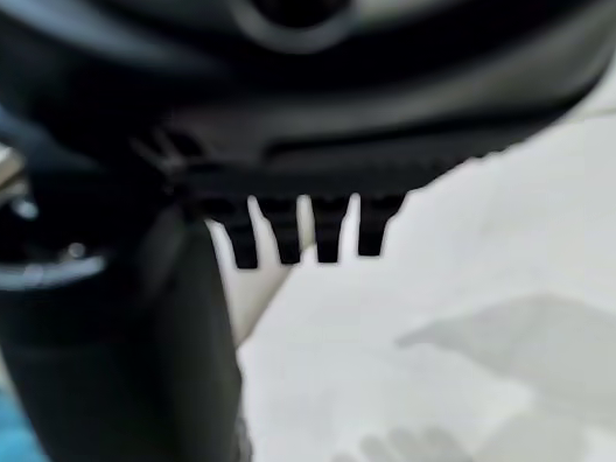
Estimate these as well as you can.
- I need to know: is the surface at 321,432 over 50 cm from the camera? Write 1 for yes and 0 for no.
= 0
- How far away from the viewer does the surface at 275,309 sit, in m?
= 0.540
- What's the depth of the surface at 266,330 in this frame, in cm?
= 51.2
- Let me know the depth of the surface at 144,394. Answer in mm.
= 70
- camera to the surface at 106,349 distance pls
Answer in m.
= 0.064
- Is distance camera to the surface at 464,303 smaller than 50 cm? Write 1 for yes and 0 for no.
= 1
